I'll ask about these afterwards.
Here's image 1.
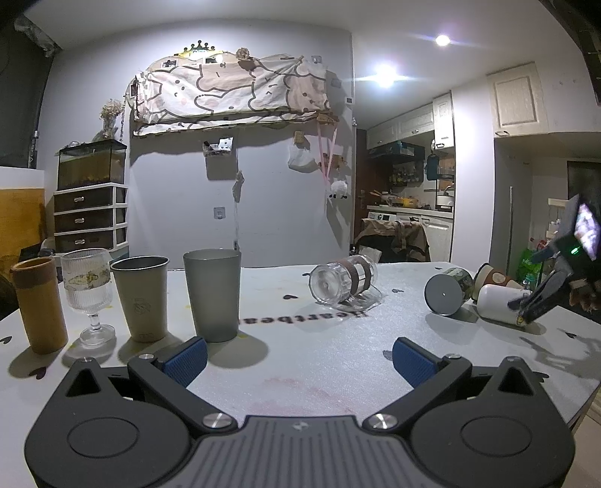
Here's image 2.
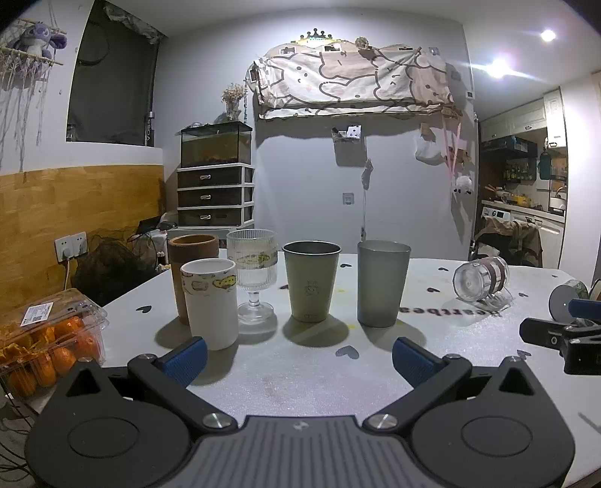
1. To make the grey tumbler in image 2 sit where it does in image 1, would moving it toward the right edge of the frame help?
no
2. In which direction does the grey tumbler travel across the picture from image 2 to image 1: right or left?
left
